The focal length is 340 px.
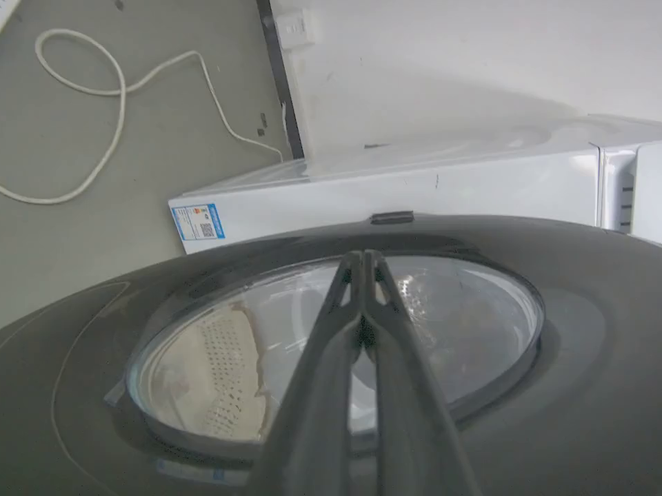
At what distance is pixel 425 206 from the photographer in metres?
0.497

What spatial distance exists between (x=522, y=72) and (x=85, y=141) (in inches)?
38.27

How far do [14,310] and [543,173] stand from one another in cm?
73.8

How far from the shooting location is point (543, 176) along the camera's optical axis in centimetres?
43.3

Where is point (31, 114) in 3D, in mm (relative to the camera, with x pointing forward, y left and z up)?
(502, 428, 191)

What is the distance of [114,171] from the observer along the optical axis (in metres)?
0.602

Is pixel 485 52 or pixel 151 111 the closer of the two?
pixel 151 111

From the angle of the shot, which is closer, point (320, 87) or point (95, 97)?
point (95, 97)

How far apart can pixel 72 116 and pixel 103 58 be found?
0.418ft

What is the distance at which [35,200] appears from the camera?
1.641 ft

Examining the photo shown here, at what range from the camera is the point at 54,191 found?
524 millimetres

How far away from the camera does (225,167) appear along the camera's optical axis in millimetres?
820

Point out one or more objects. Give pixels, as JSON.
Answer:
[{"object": "white cable", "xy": [123, 107]}]

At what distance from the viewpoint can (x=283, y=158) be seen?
101.7 centimetres

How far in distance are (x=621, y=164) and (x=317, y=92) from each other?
87.7 centimetres

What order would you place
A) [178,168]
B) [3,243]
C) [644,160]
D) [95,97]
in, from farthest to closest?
[178,168], [95,97], [3,243], [644,160]

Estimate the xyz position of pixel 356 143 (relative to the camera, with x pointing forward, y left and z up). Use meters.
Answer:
(1.050, -0.081, 0.327)

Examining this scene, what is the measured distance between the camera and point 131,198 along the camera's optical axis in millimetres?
624
